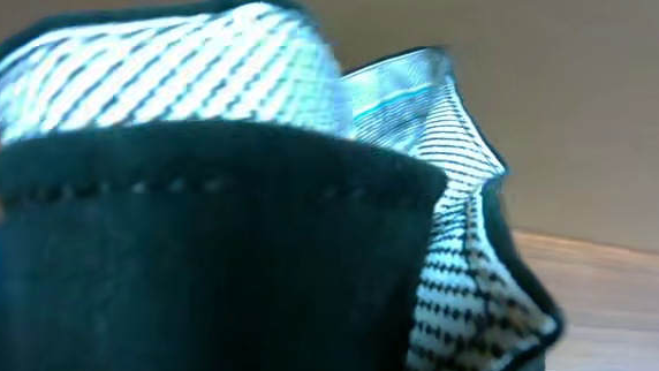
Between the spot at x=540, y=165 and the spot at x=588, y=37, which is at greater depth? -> spot at x=540, y=165
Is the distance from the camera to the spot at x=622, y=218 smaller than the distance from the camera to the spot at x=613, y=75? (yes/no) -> No.
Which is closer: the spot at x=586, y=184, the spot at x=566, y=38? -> spot at x=566, y=38
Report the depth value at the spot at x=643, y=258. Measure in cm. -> 42.0
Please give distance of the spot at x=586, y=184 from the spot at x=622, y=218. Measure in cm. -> 8.9
